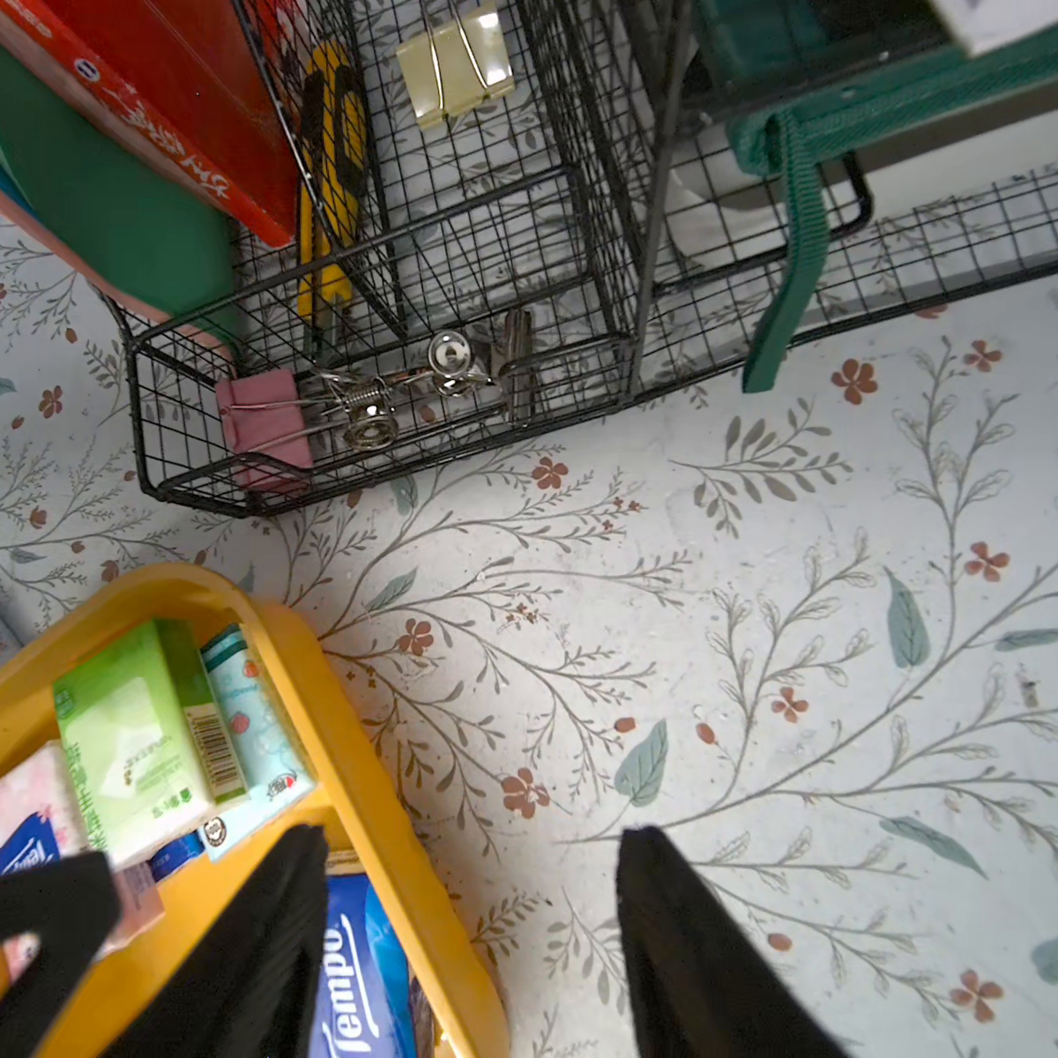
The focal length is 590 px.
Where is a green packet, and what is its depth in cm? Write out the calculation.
Location: (148, 747)
Endpoints: (107, 646), (177, 837)
Size in pixels = √((177 - 107)² + (837 - 646)²) = 203 px
Actual size ≈ 7.4 cm
Depth = focal length · actual size / size in pixels = 590 · 7.4 / 203 = 21.5 cm
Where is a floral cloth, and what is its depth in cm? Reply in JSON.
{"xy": [1007, 541], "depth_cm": 22.9}
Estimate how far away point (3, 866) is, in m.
0.233
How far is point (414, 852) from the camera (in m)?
0.235
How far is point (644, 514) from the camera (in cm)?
26.0
